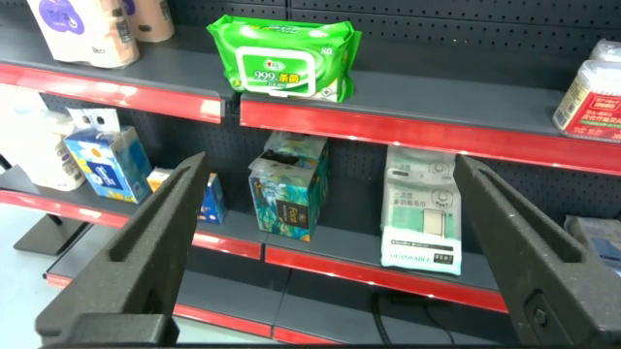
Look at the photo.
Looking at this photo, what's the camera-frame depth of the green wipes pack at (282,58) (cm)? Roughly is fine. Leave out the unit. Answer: 43
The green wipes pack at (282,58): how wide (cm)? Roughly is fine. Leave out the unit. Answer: 11
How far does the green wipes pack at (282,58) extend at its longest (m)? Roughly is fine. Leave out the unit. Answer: 0.19
